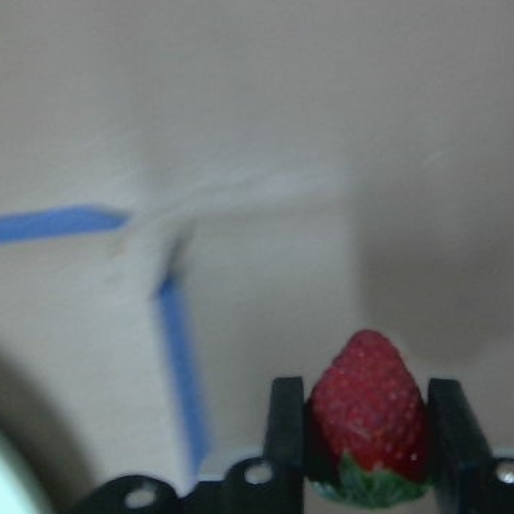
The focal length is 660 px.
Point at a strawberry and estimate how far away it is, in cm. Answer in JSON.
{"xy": [369, 416], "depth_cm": 13.5}
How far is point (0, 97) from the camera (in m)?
0.21
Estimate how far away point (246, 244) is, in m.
0.21
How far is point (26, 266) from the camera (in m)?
0.22
